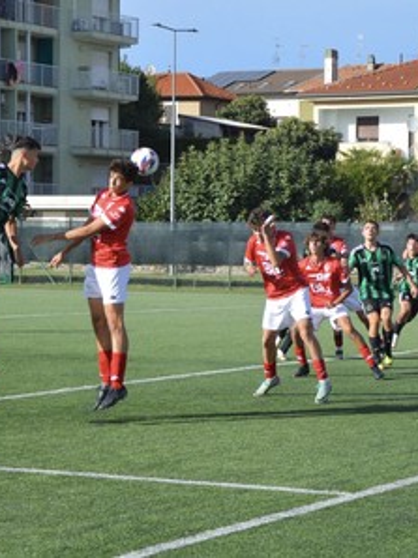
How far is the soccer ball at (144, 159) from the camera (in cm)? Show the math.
Endpoints: (144, 146), (144, 176)
Real span ≈ 25.2 cm
Apparent span = 176 - 146 = 30 px
Focal length ≈ 1450 px
Distance = focal length * real span / apparent span = 1450 * 25.2 / 30 = 1218.0 cm
